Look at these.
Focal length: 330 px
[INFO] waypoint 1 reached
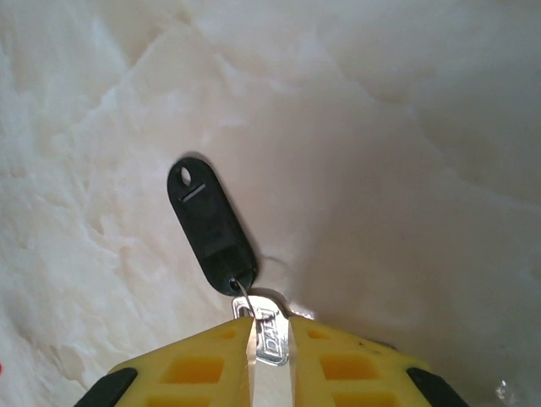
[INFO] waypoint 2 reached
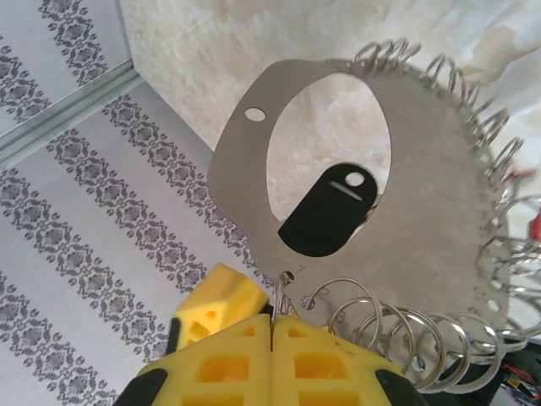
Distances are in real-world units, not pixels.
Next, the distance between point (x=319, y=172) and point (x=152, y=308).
Approx. 0.442 meters
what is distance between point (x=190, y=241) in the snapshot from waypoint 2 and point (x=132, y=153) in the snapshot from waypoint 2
Approx. 0.228 meters
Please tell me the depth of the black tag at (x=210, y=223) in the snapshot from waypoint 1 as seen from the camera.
Approx. 0.109 meters
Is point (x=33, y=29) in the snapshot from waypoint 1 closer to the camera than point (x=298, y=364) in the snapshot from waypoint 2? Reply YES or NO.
NO
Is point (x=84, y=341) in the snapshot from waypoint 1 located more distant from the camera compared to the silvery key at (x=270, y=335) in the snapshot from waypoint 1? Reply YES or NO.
YES
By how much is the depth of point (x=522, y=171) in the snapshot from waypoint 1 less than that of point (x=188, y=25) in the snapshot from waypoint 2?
0.363 meters
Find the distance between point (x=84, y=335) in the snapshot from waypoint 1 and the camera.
Approx. 0.180 meters
